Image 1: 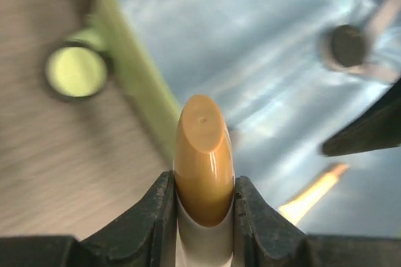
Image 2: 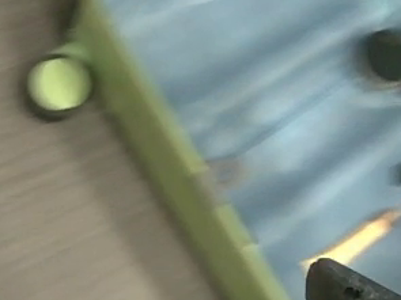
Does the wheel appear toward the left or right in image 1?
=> left
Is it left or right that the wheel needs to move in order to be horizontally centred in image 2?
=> right
